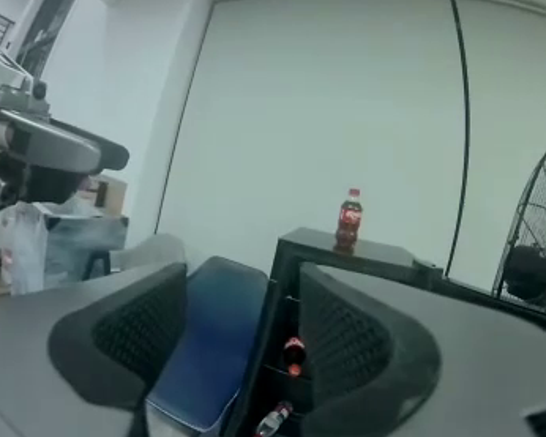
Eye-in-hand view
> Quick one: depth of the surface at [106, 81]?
141.1 cm.
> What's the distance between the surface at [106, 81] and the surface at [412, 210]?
228.6 cm.
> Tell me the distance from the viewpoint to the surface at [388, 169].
113.7 cm.
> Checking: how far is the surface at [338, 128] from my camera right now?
118.3 cm.
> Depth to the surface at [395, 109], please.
109.2 cm.
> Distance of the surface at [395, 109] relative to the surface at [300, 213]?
73.8 cm.
